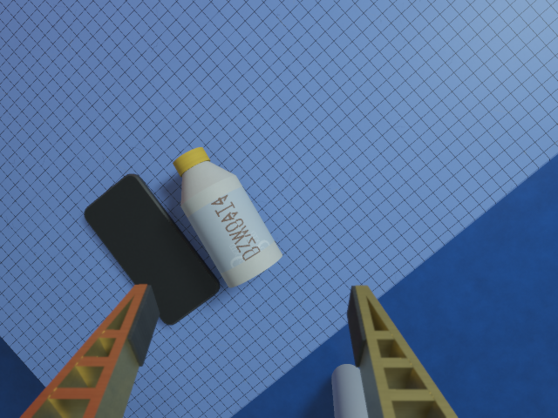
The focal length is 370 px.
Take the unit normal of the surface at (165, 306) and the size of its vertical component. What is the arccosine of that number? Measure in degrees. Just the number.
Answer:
0
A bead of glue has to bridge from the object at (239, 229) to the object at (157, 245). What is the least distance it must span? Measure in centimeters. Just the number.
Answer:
2.2
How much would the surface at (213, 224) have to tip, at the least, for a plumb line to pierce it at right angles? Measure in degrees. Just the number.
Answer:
8
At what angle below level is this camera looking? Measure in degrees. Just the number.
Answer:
83
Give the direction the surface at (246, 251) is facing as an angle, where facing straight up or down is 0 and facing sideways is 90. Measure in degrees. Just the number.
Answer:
18
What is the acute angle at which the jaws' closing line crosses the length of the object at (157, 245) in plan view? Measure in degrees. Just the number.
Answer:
53
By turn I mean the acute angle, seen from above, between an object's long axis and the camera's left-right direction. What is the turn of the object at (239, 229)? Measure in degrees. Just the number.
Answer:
60
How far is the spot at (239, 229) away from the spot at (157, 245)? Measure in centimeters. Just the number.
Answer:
10.3
